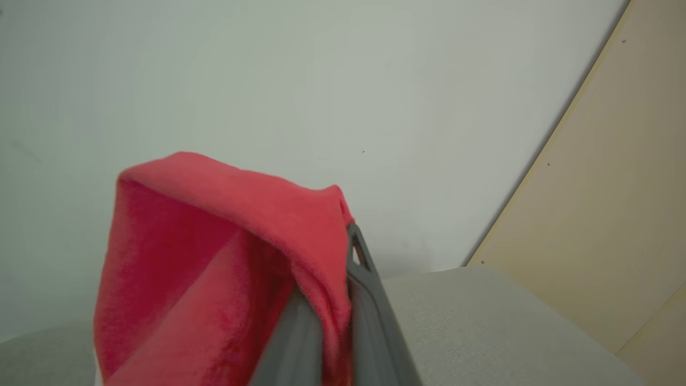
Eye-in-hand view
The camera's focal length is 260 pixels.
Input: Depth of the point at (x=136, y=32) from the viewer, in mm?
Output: Approximately 282 mm.
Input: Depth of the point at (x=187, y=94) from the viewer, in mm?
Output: Approximately 333 mm.
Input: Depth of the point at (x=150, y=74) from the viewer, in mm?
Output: Approximately 307 mm.
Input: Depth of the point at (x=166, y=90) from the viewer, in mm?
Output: Approximately 322 mm.
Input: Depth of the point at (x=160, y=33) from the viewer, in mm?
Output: Approximately 292 mm.
